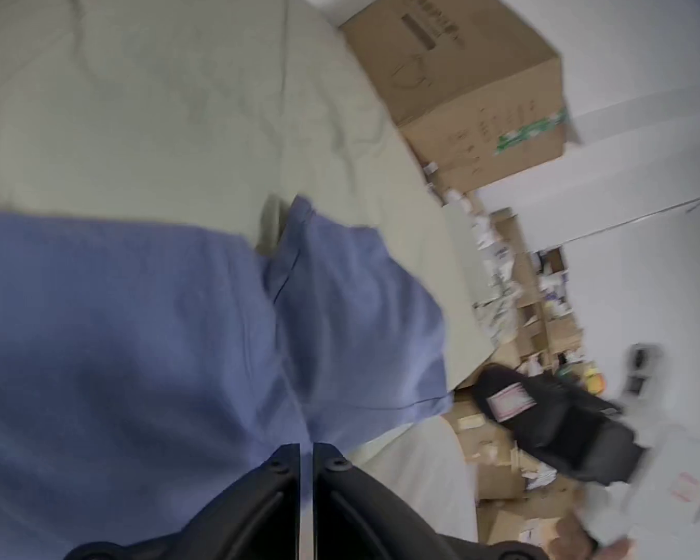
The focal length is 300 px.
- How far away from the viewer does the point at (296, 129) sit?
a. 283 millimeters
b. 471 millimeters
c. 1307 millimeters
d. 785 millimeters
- a.
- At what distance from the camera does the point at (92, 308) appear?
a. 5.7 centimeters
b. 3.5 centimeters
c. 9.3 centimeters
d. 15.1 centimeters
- c.
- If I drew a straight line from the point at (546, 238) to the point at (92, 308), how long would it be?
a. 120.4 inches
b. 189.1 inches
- a.
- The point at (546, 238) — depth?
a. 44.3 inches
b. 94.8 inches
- b.
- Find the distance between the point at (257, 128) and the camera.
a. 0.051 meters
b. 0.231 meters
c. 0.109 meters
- b.
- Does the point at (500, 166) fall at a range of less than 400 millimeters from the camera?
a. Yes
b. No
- b.
